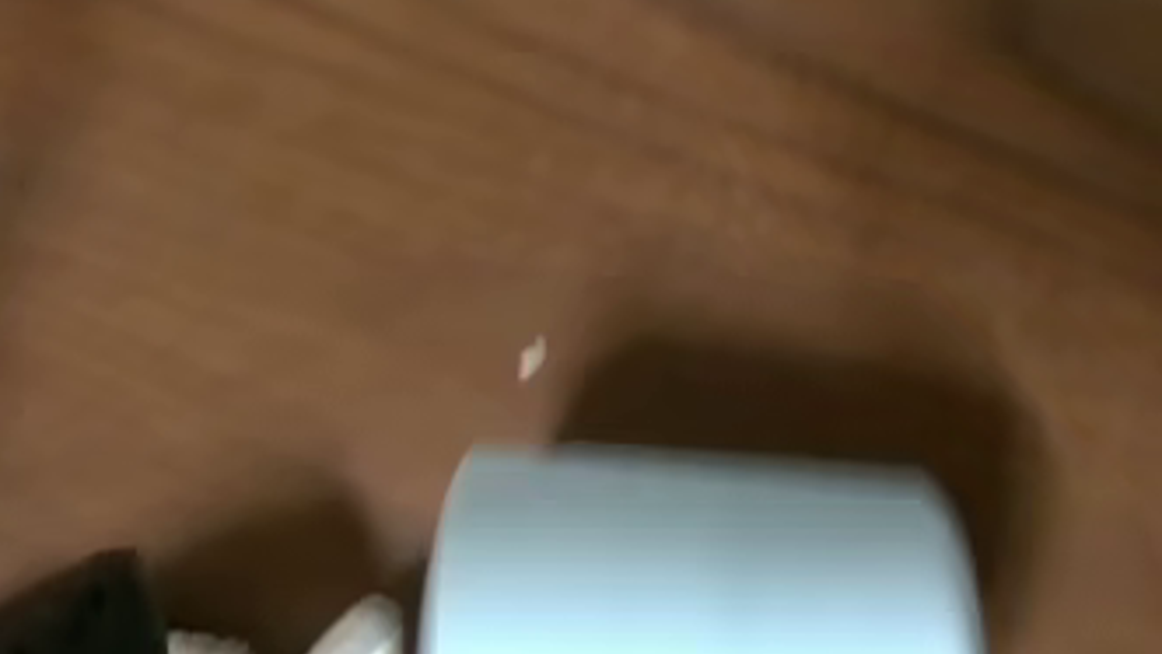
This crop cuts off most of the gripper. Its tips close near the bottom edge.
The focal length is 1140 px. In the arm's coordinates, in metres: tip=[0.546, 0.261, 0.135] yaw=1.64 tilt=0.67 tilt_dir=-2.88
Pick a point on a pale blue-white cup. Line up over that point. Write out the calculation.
Pale blue-white cup: pixel (701, 652)
Spot straight below the gripper: (767, 575)
Error right in the picture ≈ -0.009 m
Error up in the picture ≈ -0.010 m
Picture right, in the arm's axes = (cos(yaw), sin(yaw)) = (cos(1.64), sin(1.64)) = (-0.069, 0.998)
Picture up, in the arm's axes = (-sin(yaw), cos(yaw)) = (-0.998, -0.069)
Move = error right * picture right + error up * picture up = -0.009 * (-0.069, 0.998) + (-0.010) * (-0.998, -0.069) = (0.011, -0.008) m
Target = tip + move = (0.546, 0.261) + (0.011, -0.008) = (0.557, 0.253) m
Length of the move = sqrt(0.011^2 + (-0.008)^2) = 0.014 m
Lined up already (within 0.02 m)? 0.014 < 0.02, so yes
